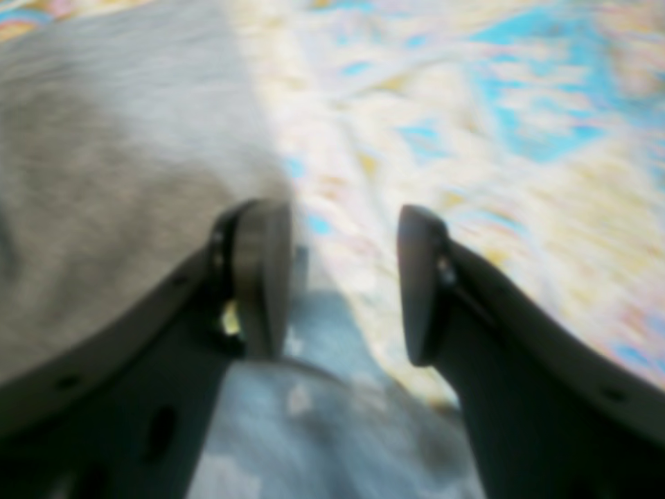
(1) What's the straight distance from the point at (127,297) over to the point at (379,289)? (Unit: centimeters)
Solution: 12
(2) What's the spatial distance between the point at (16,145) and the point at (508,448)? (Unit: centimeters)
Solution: 21
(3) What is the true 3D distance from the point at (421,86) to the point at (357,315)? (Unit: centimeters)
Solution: 13
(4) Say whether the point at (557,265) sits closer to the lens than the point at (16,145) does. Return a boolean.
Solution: False
